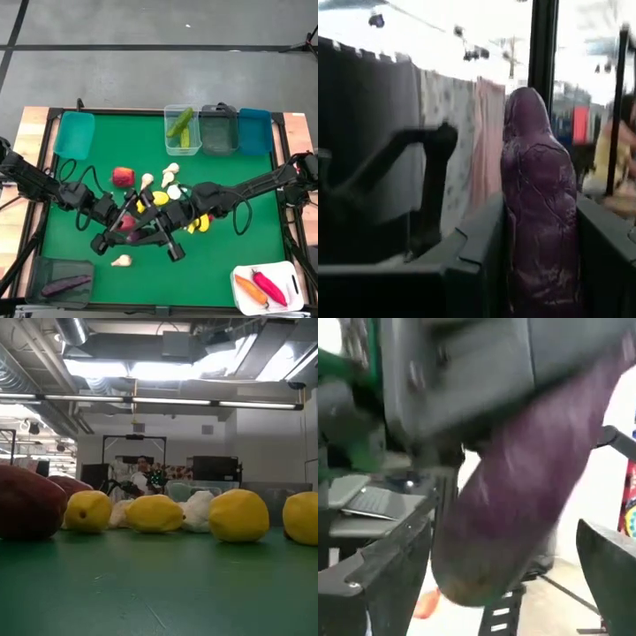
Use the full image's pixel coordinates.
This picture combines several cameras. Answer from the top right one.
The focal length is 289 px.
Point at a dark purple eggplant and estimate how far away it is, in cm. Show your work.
Position in the image: (539, 184)
Edge pixels: (504, 205), (576, 200)
Apparent size = sqrt((576 - 504)**2 + (205 - 200)**2) = 72 px
True size ~ 2.3 cm
Distance = focal length * true size / apparent size = 289 * 2.3 / 72 = 9.2 cm
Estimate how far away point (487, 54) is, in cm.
356.2
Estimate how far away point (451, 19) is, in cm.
320.9
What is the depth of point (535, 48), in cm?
46.4
